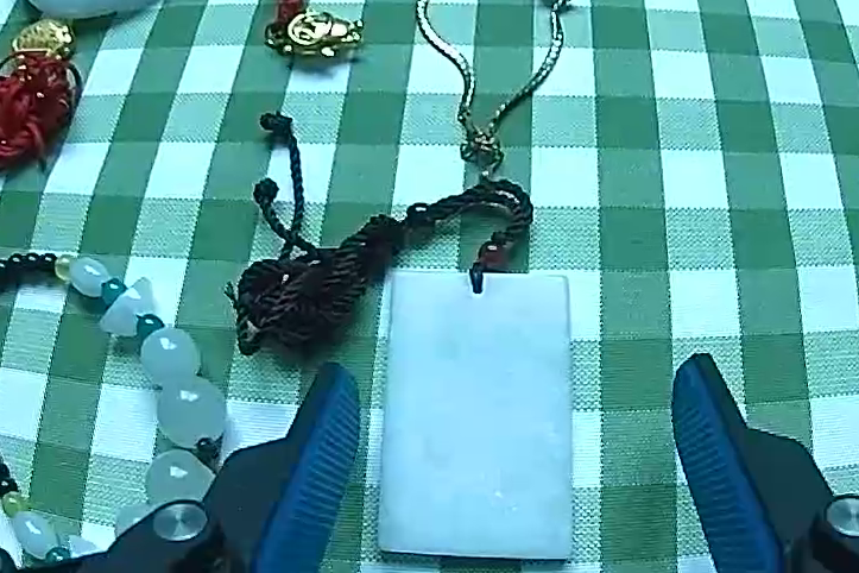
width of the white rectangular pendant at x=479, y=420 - 3.4cm
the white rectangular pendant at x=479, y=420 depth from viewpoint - 12.9cm
